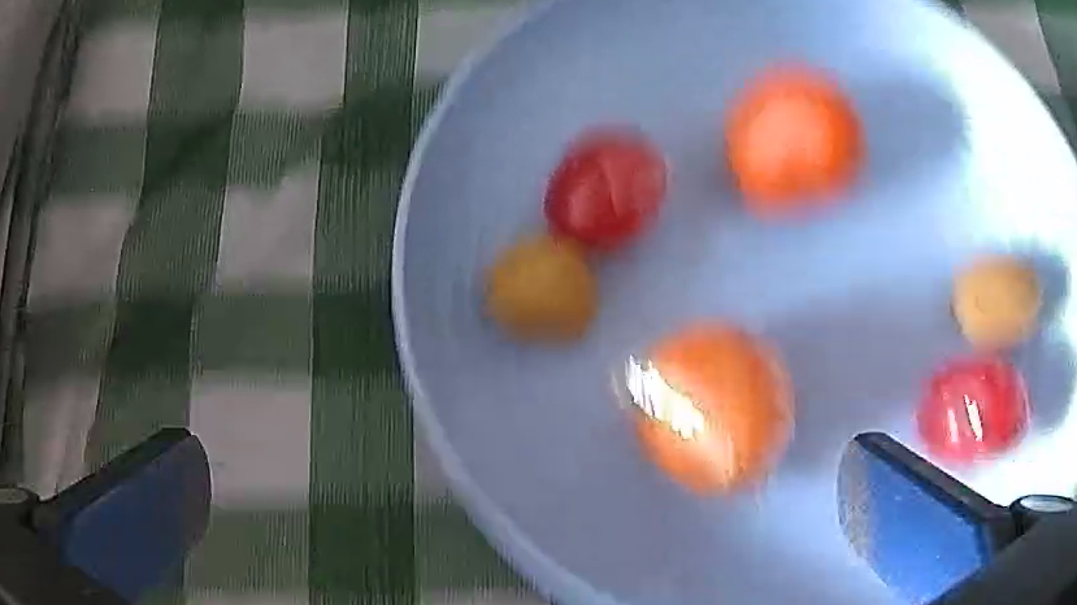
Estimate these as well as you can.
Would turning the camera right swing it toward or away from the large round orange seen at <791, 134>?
Toward.

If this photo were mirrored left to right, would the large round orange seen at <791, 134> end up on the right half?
No.

